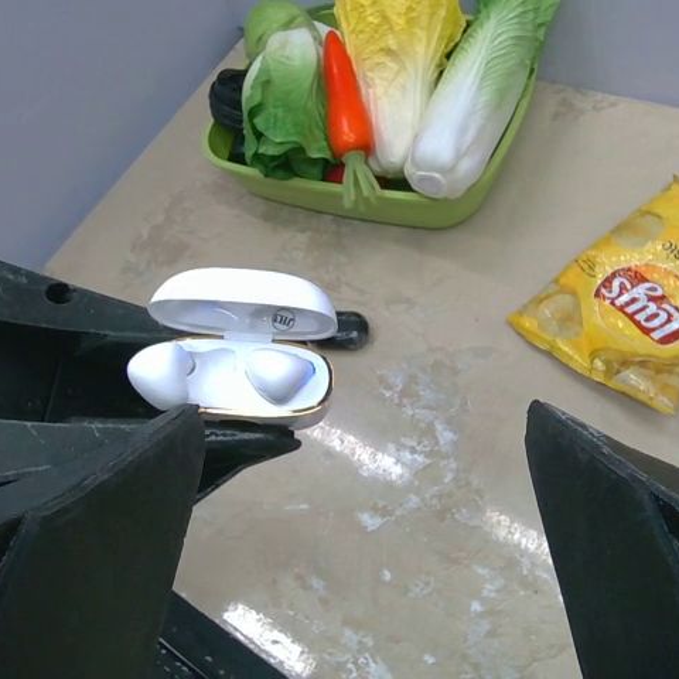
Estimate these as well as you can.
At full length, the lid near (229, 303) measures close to 5.0 centimetres.
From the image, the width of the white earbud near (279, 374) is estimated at 1.6 centimetres.
